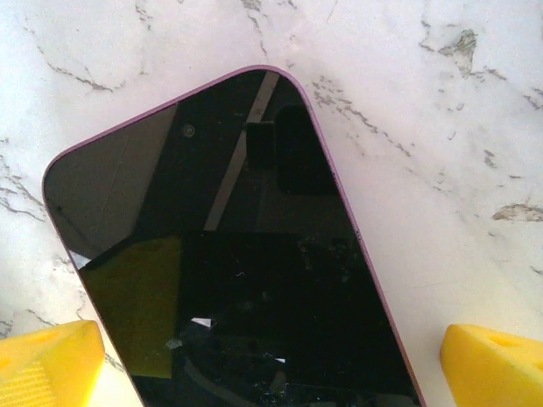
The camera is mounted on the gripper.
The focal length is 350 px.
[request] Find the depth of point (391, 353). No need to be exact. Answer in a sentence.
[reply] Relative to the camera, point (391, 353) sits at a depth of 0.09 m.
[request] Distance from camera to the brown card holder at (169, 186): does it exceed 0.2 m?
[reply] I can't spot any brown card holder.
